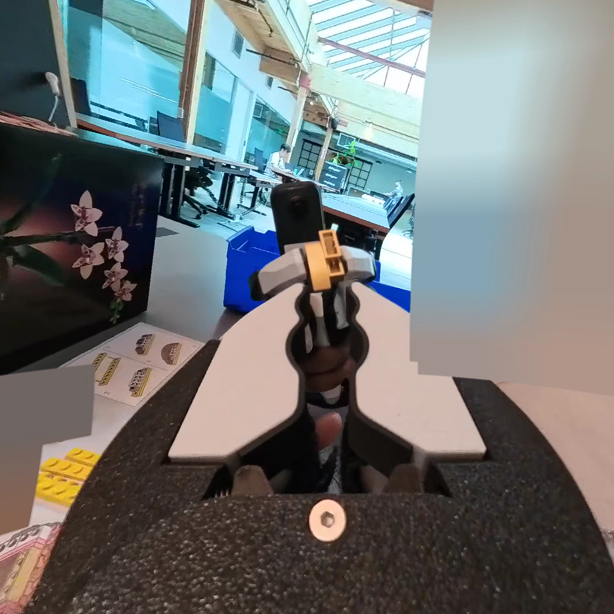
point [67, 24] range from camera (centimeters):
401
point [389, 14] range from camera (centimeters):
481
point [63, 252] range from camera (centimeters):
27
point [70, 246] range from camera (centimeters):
28
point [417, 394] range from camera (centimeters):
7
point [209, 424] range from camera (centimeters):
7
